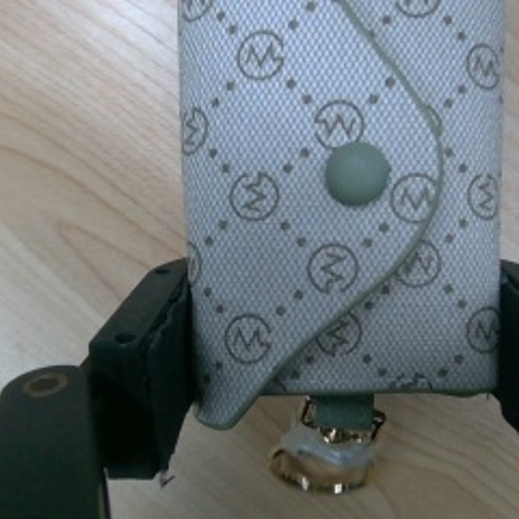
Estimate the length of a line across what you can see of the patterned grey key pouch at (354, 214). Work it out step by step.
True span ≈ 5.4 cm
Opposite edges: (187, 214), (496, 214)
Apparent span = 496 - 187 = 309 px
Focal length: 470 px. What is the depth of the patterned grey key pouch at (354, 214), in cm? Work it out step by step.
Depth = focal length · true span / apparent span = 470 · 5.4 / 309 = 8.2 cm
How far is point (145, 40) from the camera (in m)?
0.127
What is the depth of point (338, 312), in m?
0.080
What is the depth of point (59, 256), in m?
0.130
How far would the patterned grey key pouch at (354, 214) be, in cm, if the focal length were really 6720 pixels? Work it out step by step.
Depth = focal length · true span / apparent span = 6720 · 5.4 / 309 = 117.4 cm
